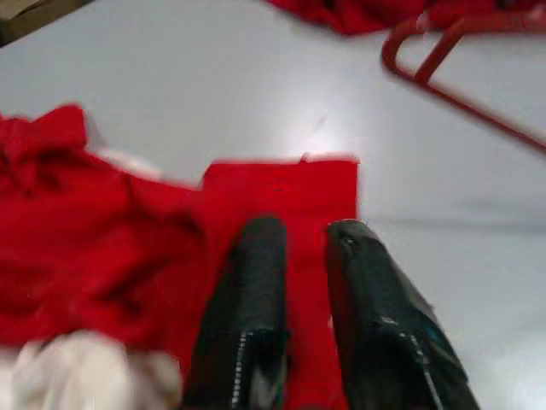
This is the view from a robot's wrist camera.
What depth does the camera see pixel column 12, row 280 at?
17.1 centimetres.

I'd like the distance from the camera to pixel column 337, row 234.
8.2 centimetres.

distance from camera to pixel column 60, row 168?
24.0 centimetres.

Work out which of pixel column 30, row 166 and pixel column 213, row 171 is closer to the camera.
Pixel column 30, row 166.

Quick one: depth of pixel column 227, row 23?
44.2 centimetres.

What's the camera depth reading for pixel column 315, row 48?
39.0 centimetres.

